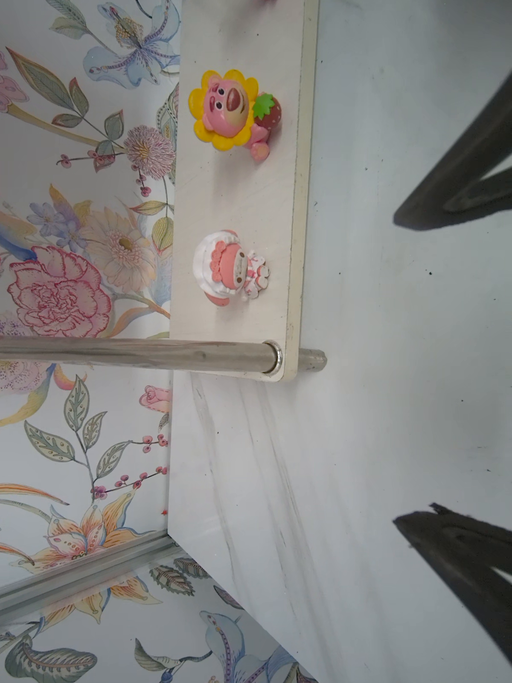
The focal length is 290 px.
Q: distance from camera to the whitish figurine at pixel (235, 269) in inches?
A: From the viewpoint of this photo, the whitish figurine at pixel (235, 269) is 9.1 inches away.
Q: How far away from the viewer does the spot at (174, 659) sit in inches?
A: The depth of the spot at (174, 659) is 12.7 inches.
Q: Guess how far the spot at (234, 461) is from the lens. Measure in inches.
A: The depth of the spot at (234, 461) is 14.8 inches.
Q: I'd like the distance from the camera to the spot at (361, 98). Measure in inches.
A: Seen from the camera, the spot at (361, 98) lies at a depth of 11.3 inches.
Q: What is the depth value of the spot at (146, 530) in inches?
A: The camera is separated from the spot at (146, 530) by 20.3 inches.
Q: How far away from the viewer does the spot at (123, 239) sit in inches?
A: The spot at (123, 239) appears at a camera distance of 20.5 inches.
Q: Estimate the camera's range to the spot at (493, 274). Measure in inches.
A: The spot at (493, 274) has a depth from the camera of 8.0 inches.
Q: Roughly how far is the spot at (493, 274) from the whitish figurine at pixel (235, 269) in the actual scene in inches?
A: The distance separating the spot at (493, 274) and the whitish figurine at pixel (235, 269) is roughly 6.6 inches.
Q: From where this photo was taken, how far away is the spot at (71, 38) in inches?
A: The spot at (71, 38) appears at a camera distance of 19.4 inches.
